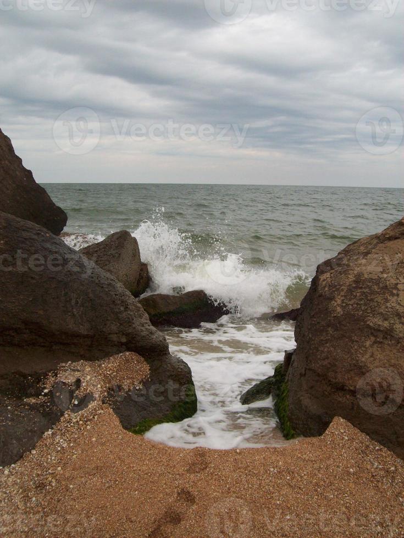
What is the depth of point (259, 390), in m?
3.984
